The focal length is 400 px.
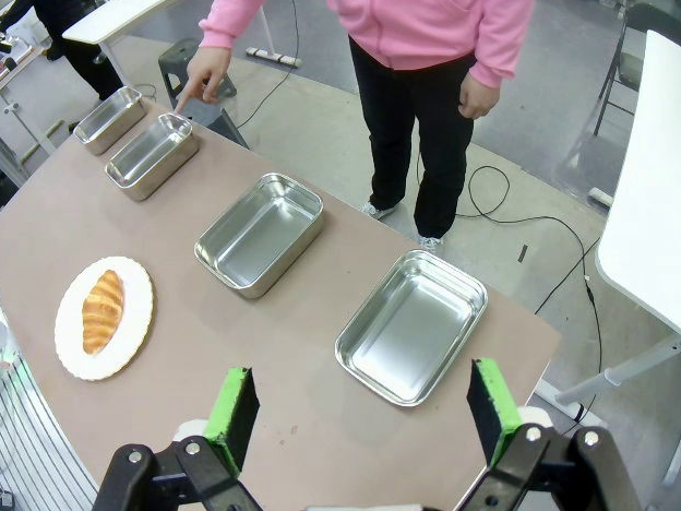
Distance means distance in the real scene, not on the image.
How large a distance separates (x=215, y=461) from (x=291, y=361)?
43.5 cm

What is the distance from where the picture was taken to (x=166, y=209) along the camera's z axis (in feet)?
2.242

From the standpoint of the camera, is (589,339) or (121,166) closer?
(121,166)

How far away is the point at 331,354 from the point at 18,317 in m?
0.662

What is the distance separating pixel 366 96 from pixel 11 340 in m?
1.124

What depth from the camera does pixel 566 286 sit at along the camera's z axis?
1408mm

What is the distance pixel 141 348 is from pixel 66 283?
25.6 cm

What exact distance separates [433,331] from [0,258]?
975 mm

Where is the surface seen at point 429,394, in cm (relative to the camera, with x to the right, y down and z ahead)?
(10.3, 16.0, 42.8)

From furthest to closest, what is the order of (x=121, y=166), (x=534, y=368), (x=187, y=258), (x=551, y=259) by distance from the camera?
1. (x=551, y=259)
2. (x=121, y=166)
3. (x=187, y=258)
4. (x=534, y=368)

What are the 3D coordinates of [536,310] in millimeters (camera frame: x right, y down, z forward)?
(754, 209, 1379)

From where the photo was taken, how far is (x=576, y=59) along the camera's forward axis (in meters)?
2.149

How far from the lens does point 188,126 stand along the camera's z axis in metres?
0.722

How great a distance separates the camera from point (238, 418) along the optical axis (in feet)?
0.373

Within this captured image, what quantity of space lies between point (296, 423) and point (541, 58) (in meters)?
2.690

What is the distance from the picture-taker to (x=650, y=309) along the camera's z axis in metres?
0.476

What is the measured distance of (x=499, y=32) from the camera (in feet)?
1.939

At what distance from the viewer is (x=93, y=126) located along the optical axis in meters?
0.835

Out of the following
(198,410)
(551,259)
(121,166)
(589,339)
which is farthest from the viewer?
(551,259)

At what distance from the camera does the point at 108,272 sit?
59.5 cm

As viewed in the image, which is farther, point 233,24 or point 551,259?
point 551,259

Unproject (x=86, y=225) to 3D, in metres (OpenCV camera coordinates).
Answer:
(-0.525, -0.065, 0.699)

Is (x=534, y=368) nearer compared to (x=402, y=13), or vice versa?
(x=534, y=368)
